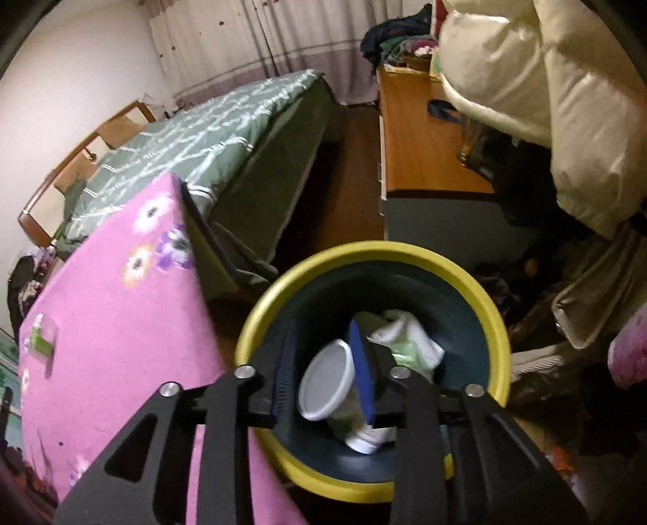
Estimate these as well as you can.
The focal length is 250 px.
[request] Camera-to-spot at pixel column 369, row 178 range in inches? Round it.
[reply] 60
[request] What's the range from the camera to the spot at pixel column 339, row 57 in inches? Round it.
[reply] 74
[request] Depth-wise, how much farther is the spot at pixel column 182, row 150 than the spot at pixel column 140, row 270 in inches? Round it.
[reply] 31
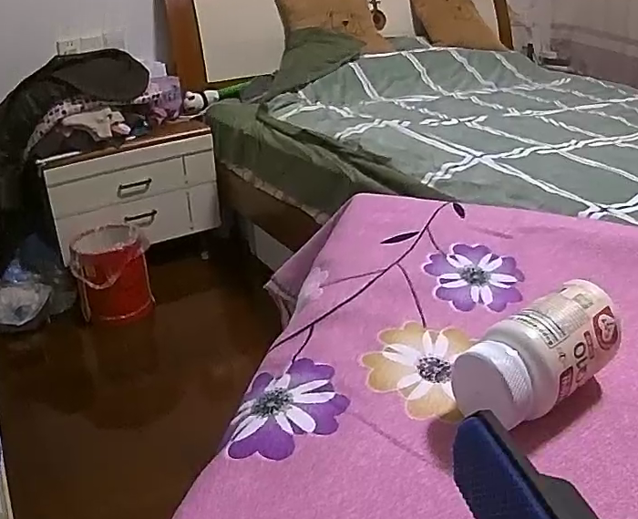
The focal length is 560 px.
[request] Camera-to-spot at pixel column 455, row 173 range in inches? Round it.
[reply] 45
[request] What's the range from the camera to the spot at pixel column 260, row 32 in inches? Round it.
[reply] 85
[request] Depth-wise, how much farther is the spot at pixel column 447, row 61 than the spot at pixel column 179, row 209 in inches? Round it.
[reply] 13
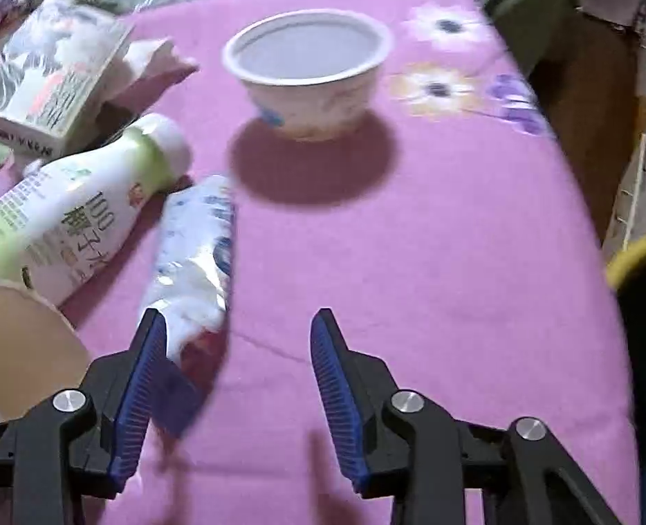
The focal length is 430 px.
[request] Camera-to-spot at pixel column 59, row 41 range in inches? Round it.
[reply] 8
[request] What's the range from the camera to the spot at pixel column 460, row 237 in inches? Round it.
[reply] 8
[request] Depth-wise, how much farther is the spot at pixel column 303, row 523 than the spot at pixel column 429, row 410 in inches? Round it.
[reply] 2
